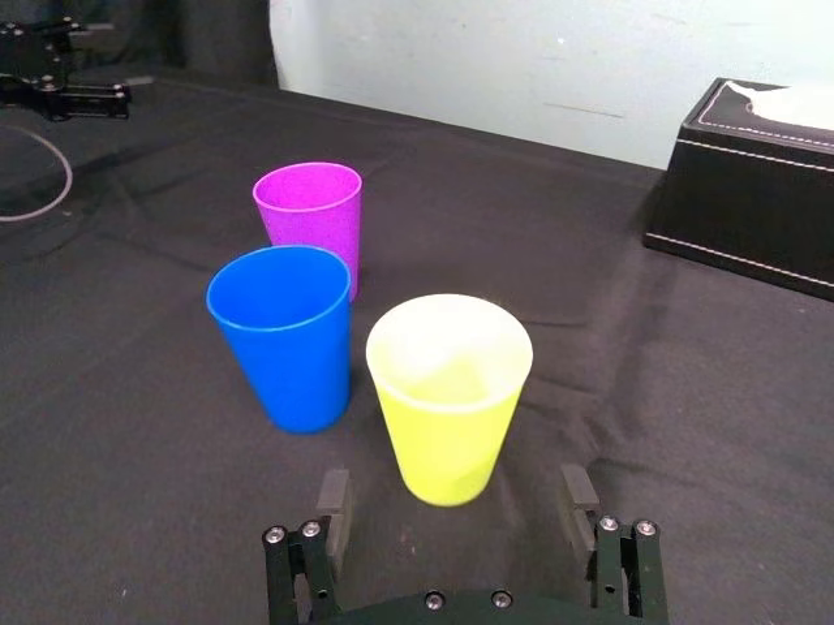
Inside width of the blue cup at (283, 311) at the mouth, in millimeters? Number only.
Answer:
61
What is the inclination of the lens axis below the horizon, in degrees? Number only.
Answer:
40
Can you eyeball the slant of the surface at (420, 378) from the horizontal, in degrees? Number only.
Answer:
80
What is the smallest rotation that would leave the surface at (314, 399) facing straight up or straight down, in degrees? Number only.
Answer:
83
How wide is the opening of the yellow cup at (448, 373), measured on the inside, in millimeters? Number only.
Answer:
57
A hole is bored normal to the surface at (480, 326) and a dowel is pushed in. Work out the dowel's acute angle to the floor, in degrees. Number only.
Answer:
9
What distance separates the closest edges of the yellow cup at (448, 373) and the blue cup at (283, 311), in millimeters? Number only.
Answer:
22
